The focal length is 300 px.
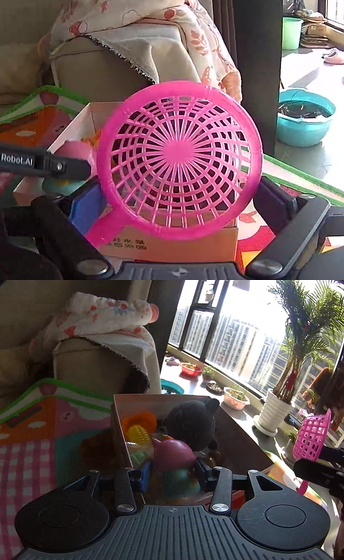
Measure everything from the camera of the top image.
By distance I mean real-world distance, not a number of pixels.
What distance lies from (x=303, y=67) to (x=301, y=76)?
0.21 metres

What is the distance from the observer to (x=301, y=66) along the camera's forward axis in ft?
7.70

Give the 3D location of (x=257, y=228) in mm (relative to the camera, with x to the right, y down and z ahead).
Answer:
(84, 90, 279)

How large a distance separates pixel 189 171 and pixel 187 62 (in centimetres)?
40.1

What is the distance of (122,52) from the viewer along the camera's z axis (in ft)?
1.54

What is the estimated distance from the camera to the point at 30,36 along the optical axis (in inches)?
41.77

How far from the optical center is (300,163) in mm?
1226

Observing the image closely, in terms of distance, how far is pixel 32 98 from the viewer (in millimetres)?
552

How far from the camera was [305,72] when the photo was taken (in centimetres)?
218.9

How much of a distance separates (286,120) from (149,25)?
0.90 m

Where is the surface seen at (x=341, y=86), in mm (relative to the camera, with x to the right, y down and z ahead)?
(1248, -364, 1890)

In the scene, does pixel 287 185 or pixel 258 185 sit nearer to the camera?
pixel 258 185

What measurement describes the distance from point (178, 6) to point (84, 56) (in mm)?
222

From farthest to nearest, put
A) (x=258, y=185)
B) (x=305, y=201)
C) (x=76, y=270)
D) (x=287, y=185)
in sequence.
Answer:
(x=287, y=185), (x=258, y=185), (x=305, y=201), (x=76, y=270)

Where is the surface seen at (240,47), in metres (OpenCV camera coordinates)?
(0.244, -0.326, 0.998)

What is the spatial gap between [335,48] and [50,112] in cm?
303.0

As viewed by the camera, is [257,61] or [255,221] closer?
[255,221]

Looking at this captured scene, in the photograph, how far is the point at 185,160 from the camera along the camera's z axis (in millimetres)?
127

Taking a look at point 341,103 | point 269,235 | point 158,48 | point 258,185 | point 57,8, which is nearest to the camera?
point 258,185

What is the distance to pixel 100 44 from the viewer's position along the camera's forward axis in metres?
0.50

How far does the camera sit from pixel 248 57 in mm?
1024

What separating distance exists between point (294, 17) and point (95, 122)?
3.22 meters

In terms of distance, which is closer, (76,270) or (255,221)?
(76,270)
